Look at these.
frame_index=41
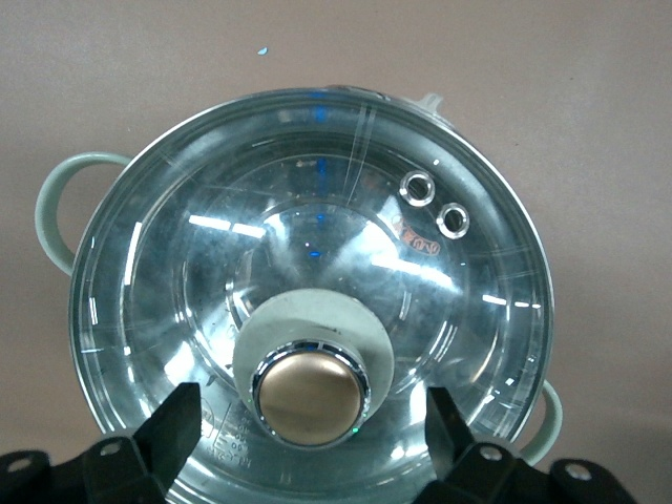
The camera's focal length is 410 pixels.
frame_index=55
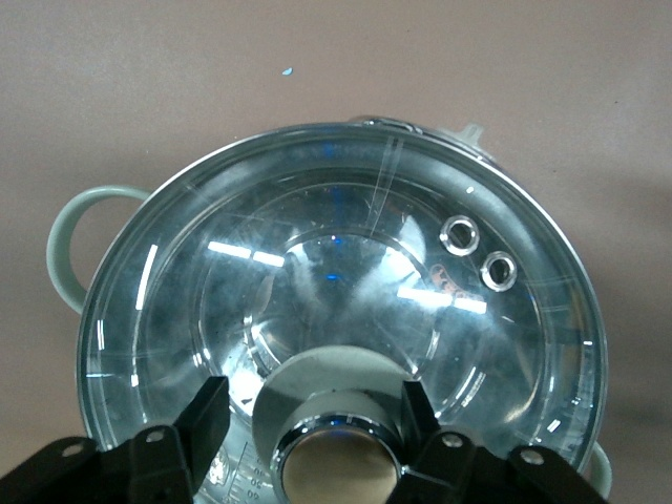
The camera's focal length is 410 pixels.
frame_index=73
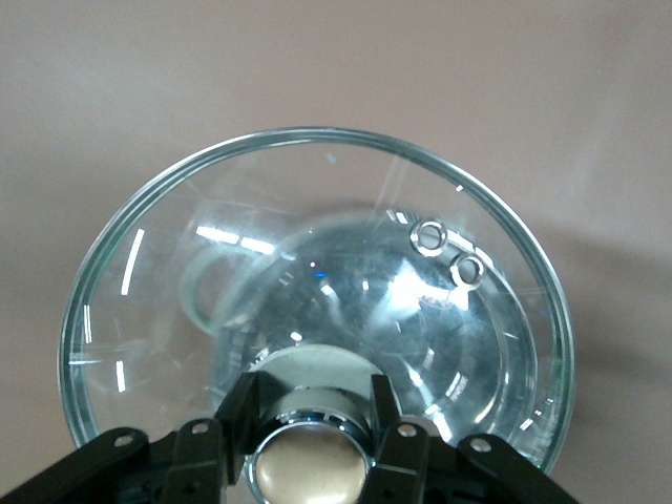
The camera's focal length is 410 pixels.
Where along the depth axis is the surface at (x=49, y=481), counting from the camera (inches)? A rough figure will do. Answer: 4
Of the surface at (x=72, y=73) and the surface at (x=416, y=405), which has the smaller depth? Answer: surface at (x=416, y=405)
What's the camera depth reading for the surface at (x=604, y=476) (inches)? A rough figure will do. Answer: 17
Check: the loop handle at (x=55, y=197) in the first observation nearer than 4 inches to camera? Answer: nope
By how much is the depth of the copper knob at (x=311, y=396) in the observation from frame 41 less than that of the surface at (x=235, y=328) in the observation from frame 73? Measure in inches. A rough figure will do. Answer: 4
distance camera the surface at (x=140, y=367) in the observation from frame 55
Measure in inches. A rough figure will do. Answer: 8
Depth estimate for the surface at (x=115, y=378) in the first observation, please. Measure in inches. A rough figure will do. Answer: 8
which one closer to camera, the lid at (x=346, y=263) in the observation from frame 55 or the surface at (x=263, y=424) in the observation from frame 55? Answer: surface at (x=263, y=424) in the observation from frame 55
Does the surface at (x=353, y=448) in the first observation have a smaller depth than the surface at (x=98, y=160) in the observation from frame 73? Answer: yep
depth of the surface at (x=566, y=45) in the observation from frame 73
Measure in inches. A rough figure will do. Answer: 15
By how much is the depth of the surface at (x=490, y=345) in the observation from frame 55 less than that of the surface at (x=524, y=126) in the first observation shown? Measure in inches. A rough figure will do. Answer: 3
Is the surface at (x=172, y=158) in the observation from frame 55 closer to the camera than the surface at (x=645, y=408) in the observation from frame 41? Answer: yep
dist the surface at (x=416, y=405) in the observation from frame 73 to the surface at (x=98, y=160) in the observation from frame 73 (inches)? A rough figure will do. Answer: 15
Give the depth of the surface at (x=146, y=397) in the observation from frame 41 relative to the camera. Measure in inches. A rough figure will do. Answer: 9
